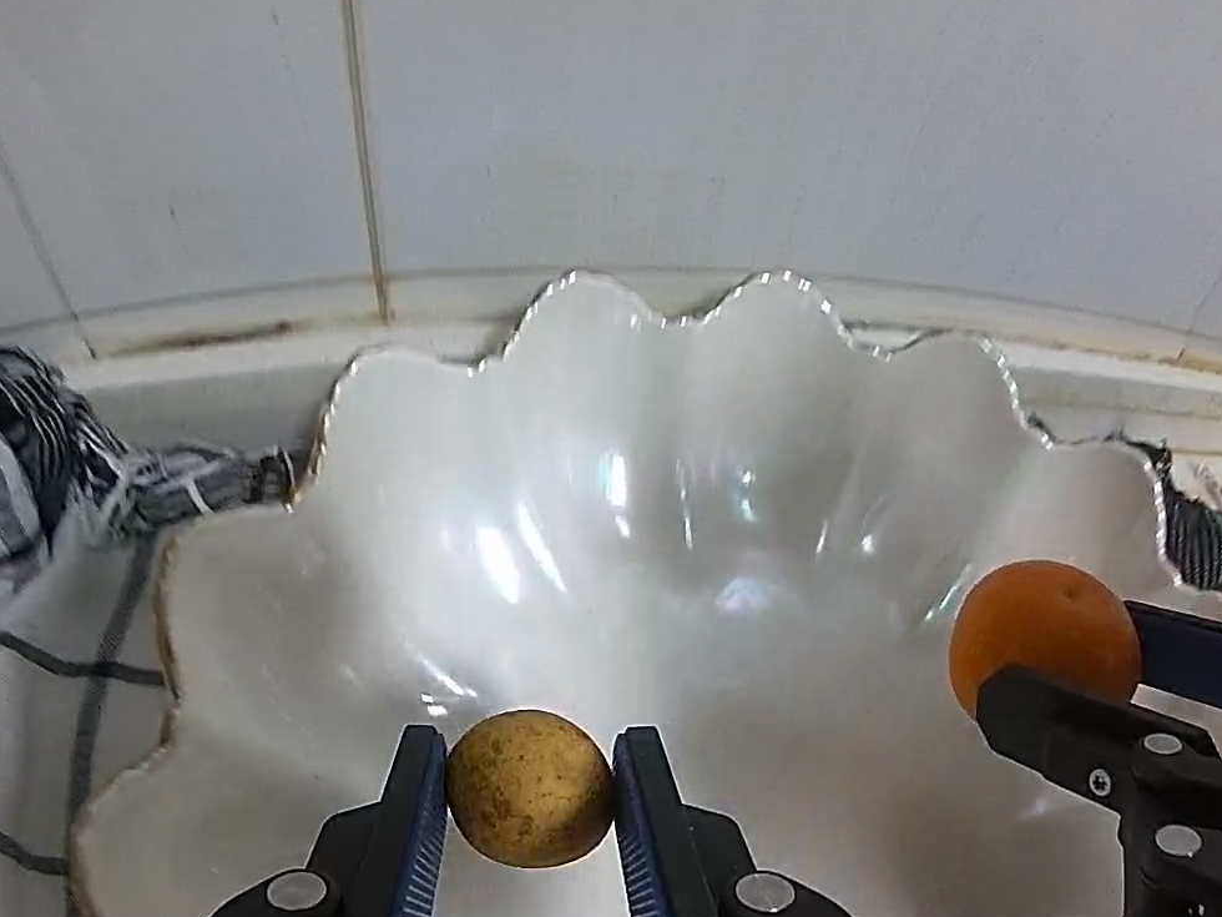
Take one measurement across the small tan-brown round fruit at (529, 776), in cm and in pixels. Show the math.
Physical span ≈ 2.5 cm
Endpoints: (529, 710), (529, 867)
Span in pixels = 867 − 710 = 157 px
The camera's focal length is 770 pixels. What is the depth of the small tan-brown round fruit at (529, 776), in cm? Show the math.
Distance from the camera = focal length × physical span ÷ span in pixels = 770 × 2.5 ÷ 157 = 12.3 cm
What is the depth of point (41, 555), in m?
0.207
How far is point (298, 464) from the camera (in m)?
0.235
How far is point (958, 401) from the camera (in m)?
0.203
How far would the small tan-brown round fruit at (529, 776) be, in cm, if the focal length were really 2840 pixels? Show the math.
Distance from the camera = focal length × physical span ÷ span in pixels = 2840 × 2.5 ÷ 157 = 45.2 cm
